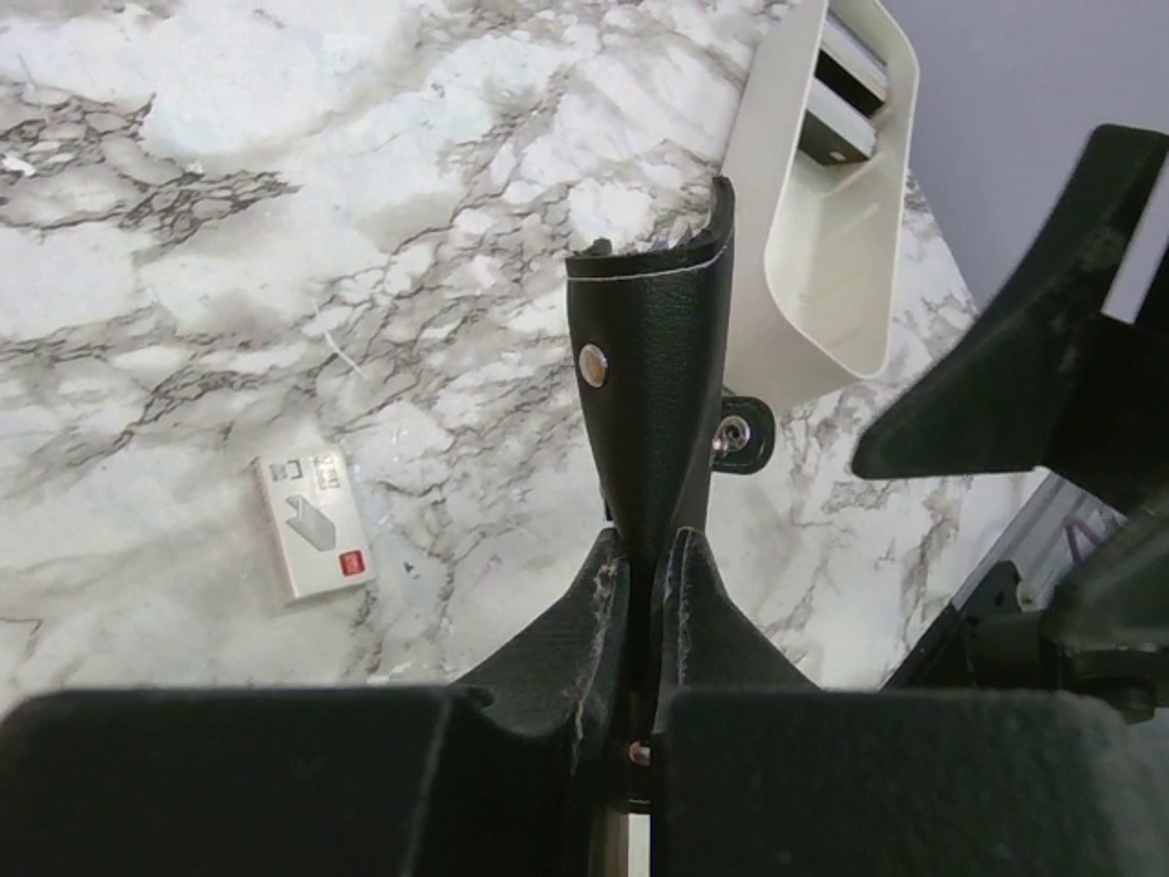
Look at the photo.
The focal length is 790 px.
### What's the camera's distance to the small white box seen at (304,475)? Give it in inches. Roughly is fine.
Estimated at 11 in.

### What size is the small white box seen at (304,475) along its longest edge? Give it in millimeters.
I'd say 53 mm.

